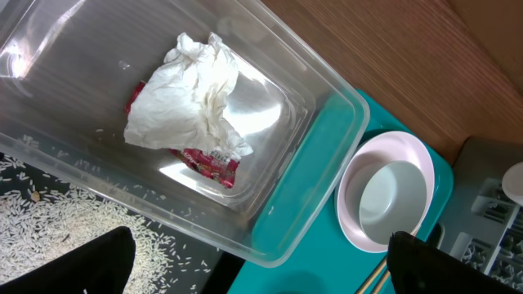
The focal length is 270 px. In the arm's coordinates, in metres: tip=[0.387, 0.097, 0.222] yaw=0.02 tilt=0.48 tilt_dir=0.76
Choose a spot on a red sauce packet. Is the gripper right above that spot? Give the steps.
Red sauce packet: pixel (215, 167)
Spot straight below the gripper: (195, 155)
Error right in the image ≈ 0.021 m
Error up in the image ≈ -0.013 m
Image right, in the arm's axes = (cos(yaw), sin(yaw)) = (cos(0.02), sin(0.02)) = (1.000, 0.020)
Image up, in the arm's axes = (-sin(yaw), cos(yaw)) = (-0.020, 1.000)
Move = error right · image right + error up · image up = 0.021 · (1.000, 0.020) + (-0.013) · (-0.020, 1.000) = (0.021, -0.013) m
Target = tip + move = (0.387, 0.097) + (0.021, -0.013) = (0.408, 0.084) m
Distance to move = √(0.021² + (-0.013)²) = 0.025 m
Lined up (within 0.02 m)? 0.025 ≥ 0.02, so no
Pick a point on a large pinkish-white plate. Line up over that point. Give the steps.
Large pinkish-white plate: pixel (395, 146)
Spot straight below the gripper: (195, 155)
Error right in the image ≈ 0.295 m
Error up in the image ≈ -0.006 m (as if seen from straight overhead; perspective puts the point's pixel above the landing spot)
Image right, in the arm's axes = (cos(yaw), sin(yaw)) = (cos(0.02), sin(0.02)) = (1.000, 0.020)
Image up, in the arm's axes = (-sin(yaw), cos(yaw)) = (-0.020, 1.000)
Move = error right · image right + error up · image up = 0.295 · (1.000, 0.020) + (-0.006) · (-0.020, 1.000) = (0.295, 0.000) m
Target = tip + move = (0.387, 0.097) + (0.295, 0.000) = (0.682, 0.097) m
Distance to move = √(0.295² + 0.000²) = 0.295 m
Lined up before moving (within 0.02 m)? 0.295 ≥ 0.02, so no
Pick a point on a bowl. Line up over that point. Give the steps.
Bowl: pixel (395, 192)
Spot straight below the gripper: (195, 155)
Error right in the image ≈ 0.303 m
Error up in the image ≈ -0.078 m
Image right, in the arm's axes = (cos(yaw), sin(yaw)) = (cos(0.02), sin(0.02)) = (1.000, 0.020)
Image up, in the arm's axes = (-sin(yaw), cos(yaw)) = (-0.020, 1.000)
Move = error right · image right + error up · image up = 0.303 · (1.000, 0.020) + (-0.078) · (-0.020, 1.000) = (0.305, -0.072) m
Target = tip + move = (0.387, 0.097) + (0.305, -0.072) = (0.692, 0.025) m
Distance to move = √(0.305² + (-0.072)²) = 0.313 m
Lined up before moving (within 0.02 m)? 0.313 ≥ 0.02, so no
